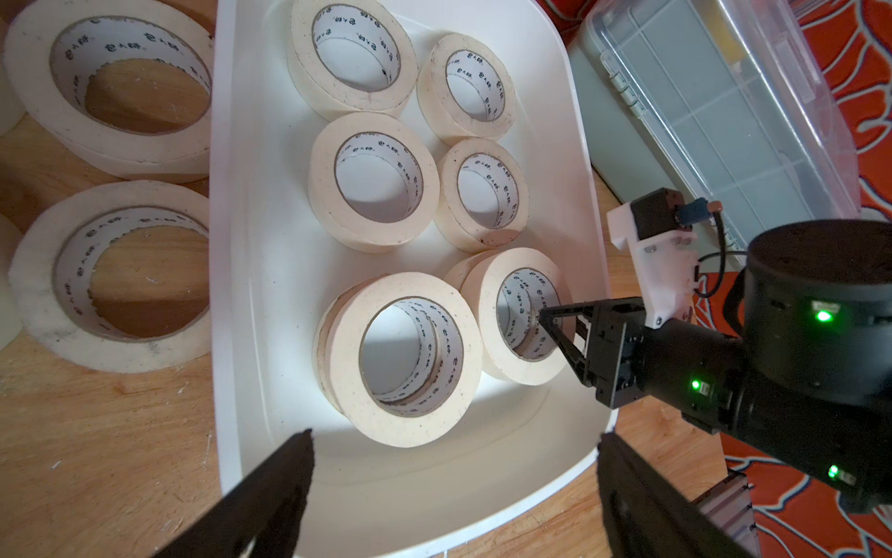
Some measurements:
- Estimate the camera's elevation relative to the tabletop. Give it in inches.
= 11.5
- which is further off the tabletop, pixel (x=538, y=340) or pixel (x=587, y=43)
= pixel (x=587, y=43)
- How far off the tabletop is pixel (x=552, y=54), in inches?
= 3.0
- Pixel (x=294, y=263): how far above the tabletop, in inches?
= 0.0
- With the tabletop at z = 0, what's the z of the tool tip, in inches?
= 7.9
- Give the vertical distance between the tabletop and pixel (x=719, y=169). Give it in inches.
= 5.3
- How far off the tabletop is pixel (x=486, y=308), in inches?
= 2.8
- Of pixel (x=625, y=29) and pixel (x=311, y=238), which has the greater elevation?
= pixel (x=625, y=29)
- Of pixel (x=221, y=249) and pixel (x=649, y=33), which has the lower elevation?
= pixel (x=221, y=249)
